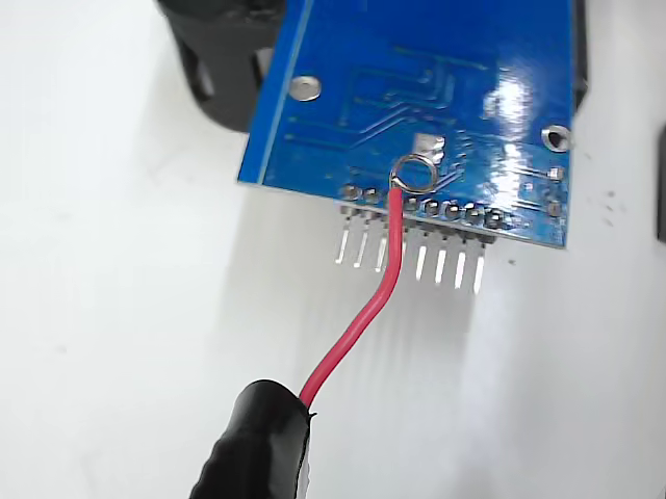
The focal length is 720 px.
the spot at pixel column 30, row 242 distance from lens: 0.266 m.
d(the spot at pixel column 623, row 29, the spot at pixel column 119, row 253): 0.237 m.
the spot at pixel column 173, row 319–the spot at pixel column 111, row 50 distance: 0.130 m.
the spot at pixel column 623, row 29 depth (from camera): 0.289 m.
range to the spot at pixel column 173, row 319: 0.254 m.
